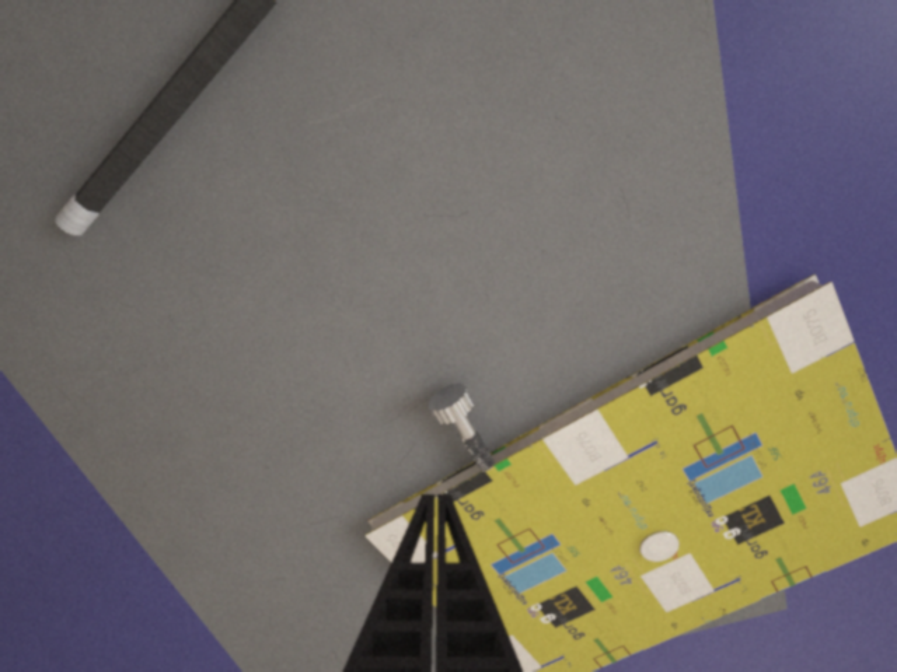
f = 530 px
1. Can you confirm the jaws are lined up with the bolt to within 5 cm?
yes
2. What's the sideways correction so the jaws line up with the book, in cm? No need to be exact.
right 12 cm
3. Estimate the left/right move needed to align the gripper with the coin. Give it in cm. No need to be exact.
right 11 cm
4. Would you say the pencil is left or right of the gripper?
left
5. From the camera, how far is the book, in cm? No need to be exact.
25 cm
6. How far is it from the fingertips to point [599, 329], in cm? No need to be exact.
12 cm
